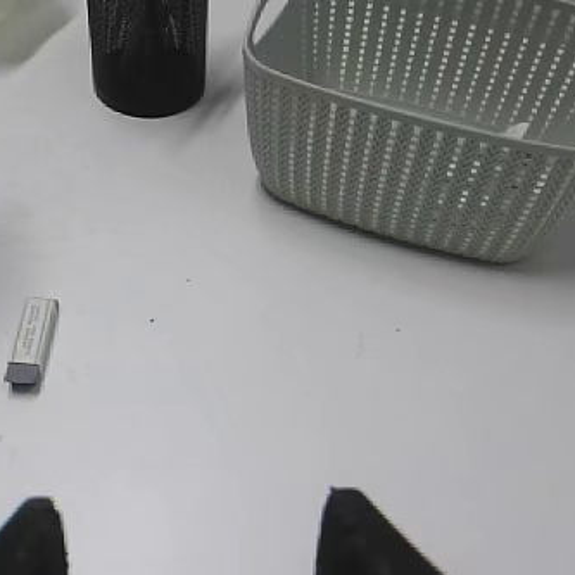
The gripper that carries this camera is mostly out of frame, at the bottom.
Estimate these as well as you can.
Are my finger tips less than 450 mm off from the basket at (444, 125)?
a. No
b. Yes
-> b
